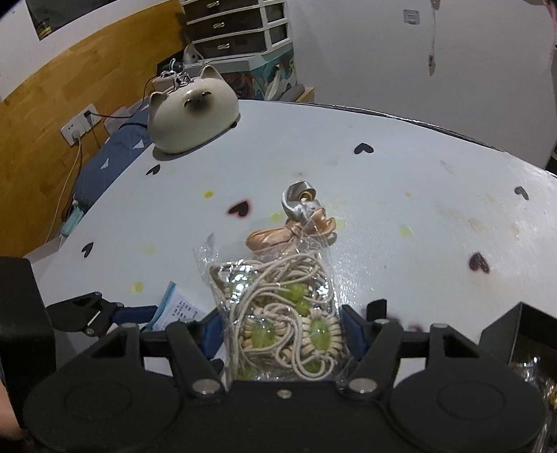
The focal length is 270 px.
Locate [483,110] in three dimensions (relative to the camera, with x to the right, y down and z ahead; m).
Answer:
(0.756, -0.450, 0.707)

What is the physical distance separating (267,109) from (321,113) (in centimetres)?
11.2

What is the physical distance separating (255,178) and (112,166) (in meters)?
0.607

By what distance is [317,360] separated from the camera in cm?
11.5

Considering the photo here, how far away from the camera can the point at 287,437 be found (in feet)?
0.125

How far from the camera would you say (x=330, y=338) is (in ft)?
0.397

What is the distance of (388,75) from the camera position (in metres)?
0.843

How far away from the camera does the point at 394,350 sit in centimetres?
6.9

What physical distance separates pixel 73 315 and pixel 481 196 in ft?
1.541

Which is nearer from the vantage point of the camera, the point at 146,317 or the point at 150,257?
the point at 146,317

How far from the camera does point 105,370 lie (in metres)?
0.051

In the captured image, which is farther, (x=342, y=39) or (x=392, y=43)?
(x=342, y=39)

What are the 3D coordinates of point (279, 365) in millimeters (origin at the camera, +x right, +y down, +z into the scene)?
(0, 66, 115)

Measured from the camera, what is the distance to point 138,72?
35.51 inches

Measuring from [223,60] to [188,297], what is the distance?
2.884 ft

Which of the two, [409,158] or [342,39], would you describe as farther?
[342,39]

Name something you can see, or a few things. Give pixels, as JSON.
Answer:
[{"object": "black box", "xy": [532, 339]}]

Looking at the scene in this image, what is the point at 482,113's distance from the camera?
71.6cm
